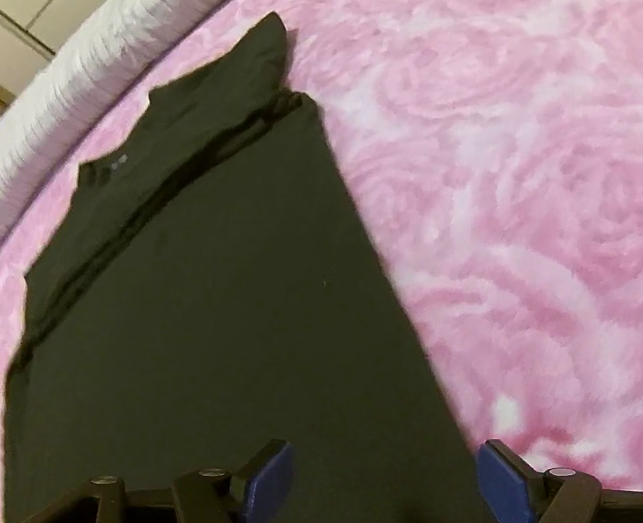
Q1. camera to the point at (x=513, y=78) distance pls
Use cm.
A1. Depth: 26.8 cm.

Q2. Between the point at (x=88, y=71) and the point at (x=53, y=33), which is nearer the lens?
A2. The point at (x=88, y=71) sits closer.

Q3. Please give distance of the point at (x=71, y=116) from the point at (x=53, y=33). Use cm.
A3. That's roughly 137.3 cm.

Q4. So how far away from us is the point at (x=71, y=116) in this picture in cm?
A4. Estimated at 76.5 cm.

Q5. Quick one: the point at (x=167, y=225) or the point at (x=319, y=269), which is farther out from the camera?
A5. It's the point at (x=167, y=225).

Q6. Please report the distance between the lens and the point at (x=171, y=323). Use cm.
A6. Approximately 35.0 cm.

Q7. How far are the point at (x=513, y=78) and the point at (x=319, y=269) from each other in cm?
A7. roughly 16.6 cm

